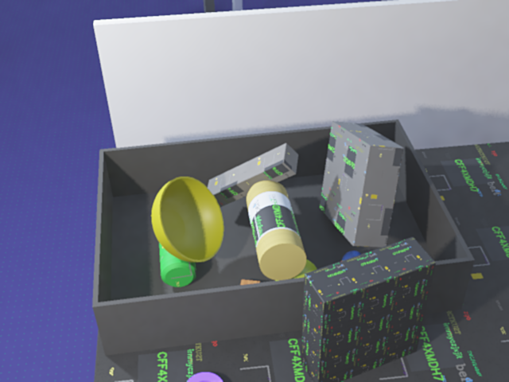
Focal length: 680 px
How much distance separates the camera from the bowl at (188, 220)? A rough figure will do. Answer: 1.2 m
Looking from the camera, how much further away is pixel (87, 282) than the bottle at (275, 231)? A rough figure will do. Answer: 1.3 m
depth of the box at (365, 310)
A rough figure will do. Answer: 1.0 m
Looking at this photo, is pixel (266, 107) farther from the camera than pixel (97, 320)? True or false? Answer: true
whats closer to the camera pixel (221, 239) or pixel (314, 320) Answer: pixel (314, 320)
